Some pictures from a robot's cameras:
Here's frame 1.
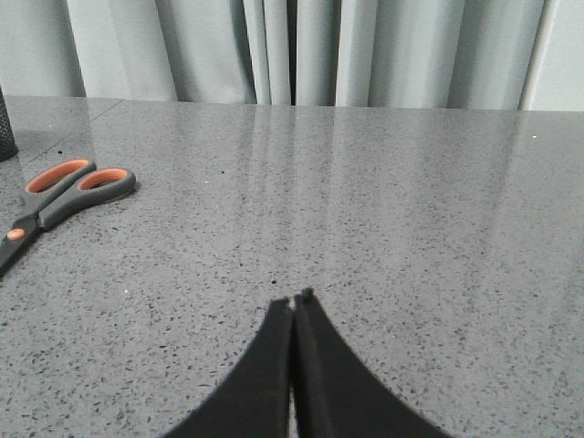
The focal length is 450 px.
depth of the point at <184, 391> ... 19 cm
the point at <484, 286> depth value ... 26 cm
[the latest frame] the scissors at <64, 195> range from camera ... 34 cm
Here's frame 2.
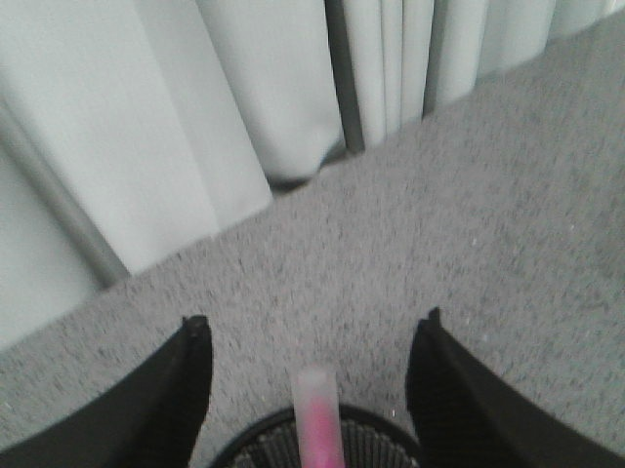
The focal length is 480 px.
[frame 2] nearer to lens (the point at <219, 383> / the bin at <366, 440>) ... The bin at <366, 440>
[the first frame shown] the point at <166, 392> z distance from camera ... 19 cm
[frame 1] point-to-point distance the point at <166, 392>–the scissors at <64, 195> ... 21 cm
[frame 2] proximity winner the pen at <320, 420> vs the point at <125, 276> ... The pen at <320, 420>
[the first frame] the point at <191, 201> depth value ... 36 cm
